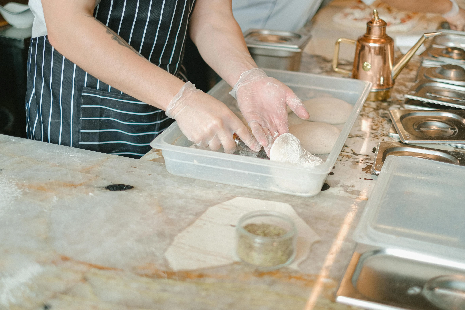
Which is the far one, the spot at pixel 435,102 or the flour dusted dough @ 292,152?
The spot at pixel 435,102 is the farther one.

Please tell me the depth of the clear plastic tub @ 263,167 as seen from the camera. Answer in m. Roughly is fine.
About 1.07 m.

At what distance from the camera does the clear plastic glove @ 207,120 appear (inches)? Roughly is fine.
Close to 45 in.

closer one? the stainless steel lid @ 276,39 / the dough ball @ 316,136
It looks like the dough ball is nearer.

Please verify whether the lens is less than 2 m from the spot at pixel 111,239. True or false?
true

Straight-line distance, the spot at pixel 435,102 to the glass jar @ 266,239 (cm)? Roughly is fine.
I'd say 70 cm.

